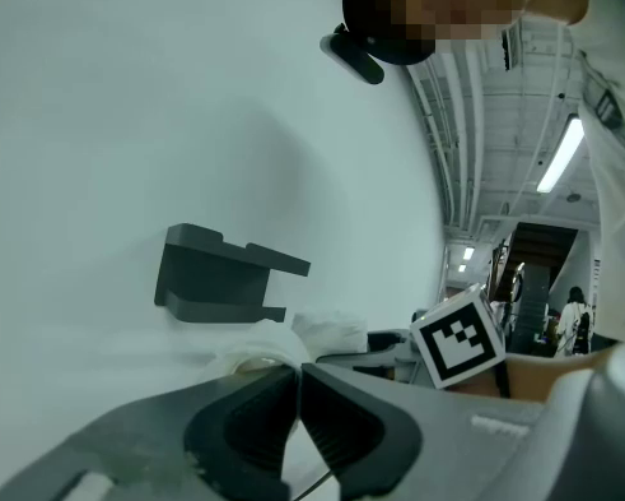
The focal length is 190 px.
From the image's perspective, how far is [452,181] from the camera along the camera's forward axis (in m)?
2.343

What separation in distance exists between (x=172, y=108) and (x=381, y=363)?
0.378 m

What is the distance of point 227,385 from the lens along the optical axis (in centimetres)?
6.4

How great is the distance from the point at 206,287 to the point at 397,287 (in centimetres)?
98.3

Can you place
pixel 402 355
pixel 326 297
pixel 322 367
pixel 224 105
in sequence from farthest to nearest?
pixel 326 297
pixel 224 105
pixel 402 355
pixel 322 367

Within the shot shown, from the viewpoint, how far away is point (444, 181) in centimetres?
238.8

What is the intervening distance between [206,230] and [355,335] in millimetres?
199

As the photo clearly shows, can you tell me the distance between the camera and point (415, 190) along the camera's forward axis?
1199 mm

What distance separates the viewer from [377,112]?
65.9 cm

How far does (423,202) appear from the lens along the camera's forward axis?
4.676 feet

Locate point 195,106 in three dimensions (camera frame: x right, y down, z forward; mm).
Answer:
(-147, -193, 194)

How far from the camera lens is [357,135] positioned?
52.8 cm

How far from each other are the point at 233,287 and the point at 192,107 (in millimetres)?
258

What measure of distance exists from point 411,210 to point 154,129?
1.244 metres

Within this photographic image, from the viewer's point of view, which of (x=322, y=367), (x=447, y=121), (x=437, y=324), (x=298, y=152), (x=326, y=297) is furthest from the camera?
(x=447, y=121)

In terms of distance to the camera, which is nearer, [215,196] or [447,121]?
[215,196]

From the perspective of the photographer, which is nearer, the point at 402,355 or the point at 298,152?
the point at 402,355

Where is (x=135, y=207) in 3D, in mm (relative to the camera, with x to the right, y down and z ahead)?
(-192, -52, 159)

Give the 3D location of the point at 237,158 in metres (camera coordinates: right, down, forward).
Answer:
(-0.106, -0.136, 0.254)

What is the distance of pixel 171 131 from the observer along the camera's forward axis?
177 mm

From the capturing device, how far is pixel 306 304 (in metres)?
0.408

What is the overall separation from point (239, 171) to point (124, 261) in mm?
194
